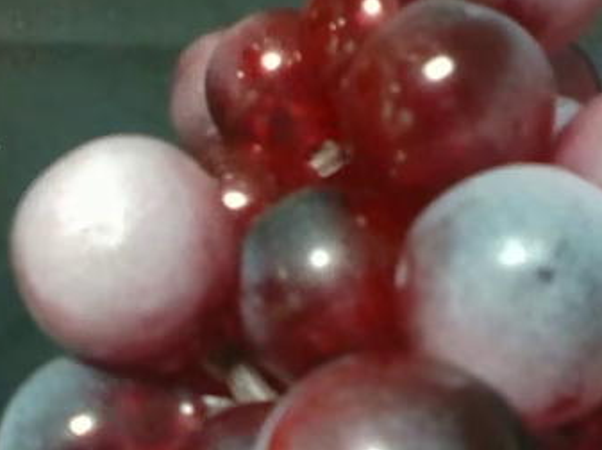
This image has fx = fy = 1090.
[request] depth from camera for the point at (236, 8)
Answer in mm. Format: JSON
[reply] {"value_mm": 363}
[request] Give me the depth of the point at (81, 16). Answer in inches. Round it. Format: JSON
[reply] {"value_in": 14}
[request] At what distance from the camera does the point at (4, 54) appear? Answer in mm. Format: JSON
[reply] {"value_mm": 367}
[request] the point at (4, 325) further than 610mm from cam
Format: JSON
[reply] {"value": false}
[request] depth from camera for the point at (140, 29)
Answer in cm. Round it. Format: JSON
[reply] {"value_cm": 36}
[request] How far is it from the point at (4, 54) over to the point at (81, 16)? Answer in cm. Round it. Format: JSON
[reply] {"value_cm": 3}
